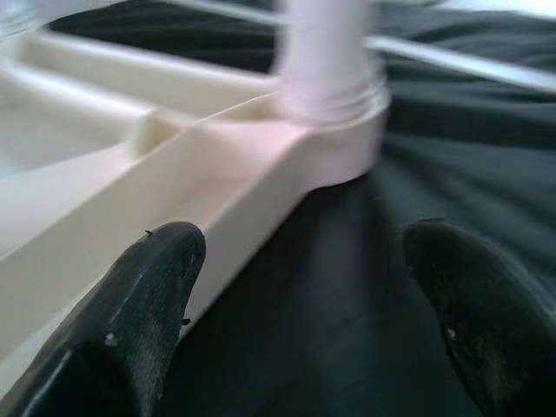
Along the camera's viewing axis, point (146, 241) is 8.6 centimeters out.
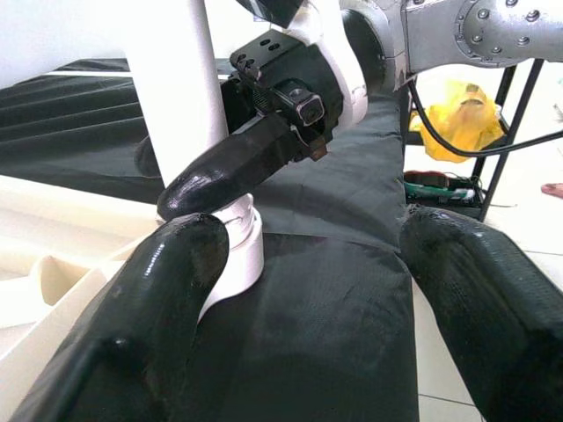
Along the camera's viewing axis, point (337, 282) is 24.7 centimeters out.
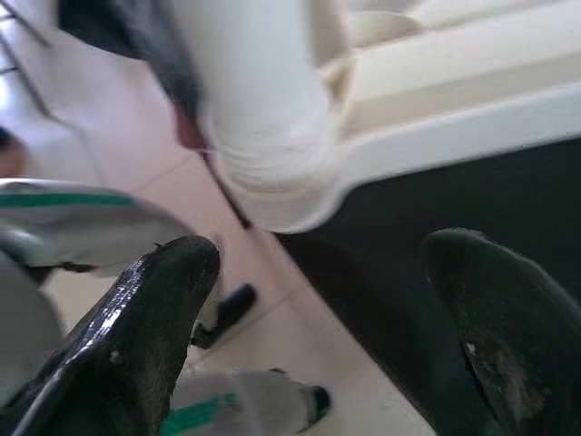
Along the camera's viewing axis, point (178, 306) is 7.8 centimeters out.
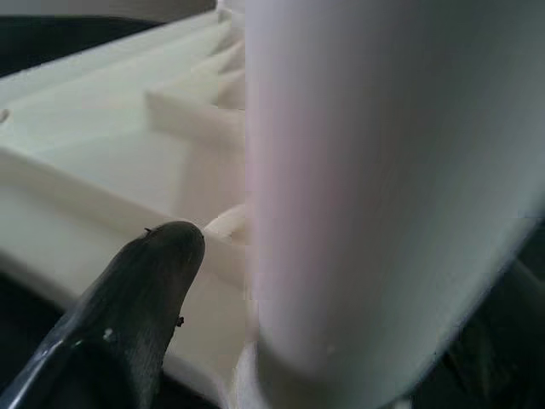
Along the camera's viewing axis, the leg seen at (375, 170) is 5.1 centimeters out.
